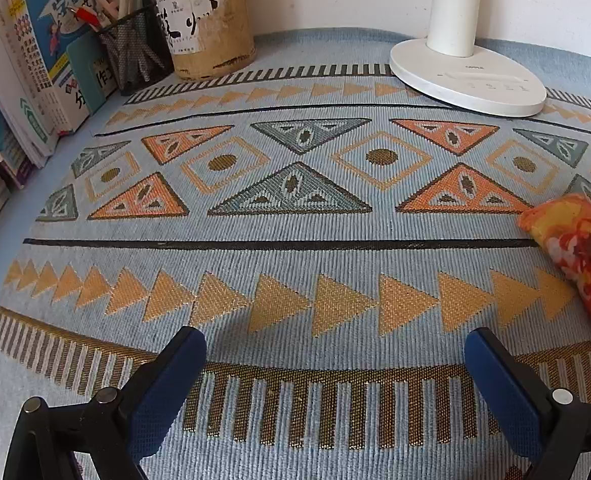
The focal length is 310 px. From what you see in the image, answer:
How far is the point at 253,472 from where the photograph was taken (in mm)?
88

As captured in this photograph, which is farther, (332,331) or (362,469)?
(332,331)

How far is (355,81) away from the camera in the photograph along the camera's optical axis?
0.240m

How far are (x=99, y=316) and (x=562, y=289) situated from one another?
9.09 inches

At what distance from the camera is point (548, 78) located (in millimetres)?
238

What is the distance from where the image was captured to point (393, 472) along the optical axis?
0.265ft

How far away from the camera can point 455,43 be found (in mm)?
225

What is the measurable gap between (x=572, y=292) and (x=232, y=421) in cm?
16.2

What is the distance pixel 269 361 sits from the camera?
0.114 m

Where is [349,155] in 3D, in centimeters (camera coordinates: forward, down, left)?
(17.9, -5.1, -3.1)

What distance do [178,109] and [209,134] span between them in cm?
7.1

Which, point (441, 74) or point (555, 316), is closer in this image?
point (555, 316)

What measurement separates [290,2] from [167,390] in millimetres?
378

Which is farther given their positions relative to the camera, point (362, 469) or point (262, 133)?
point (262, 133)

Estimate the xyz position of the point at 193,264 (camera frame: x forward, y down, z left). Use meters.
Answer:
(0.146, 0.012, 0.050)

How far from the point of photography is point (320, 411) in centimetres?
9.9

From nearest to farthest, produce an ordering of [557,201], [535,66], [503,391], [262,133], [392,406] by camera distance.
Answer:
1. [503,391]
2. [392,406]
3. [557,201]
4. [262,133]
5. [535,66]

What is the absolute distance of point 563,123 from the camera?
0.186m

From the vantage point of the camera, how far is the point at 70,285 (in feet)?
0.491

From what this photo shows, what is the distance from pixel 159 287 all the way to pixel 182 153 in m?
0.107

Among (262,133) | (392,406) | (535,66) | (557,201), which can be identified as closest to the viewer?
(392,406)

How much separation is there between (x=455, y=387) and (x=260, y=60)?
1.098 feet

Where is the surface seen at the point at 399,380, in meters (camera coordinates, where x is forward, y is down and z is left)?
(0.101, 0.052, -0.037)
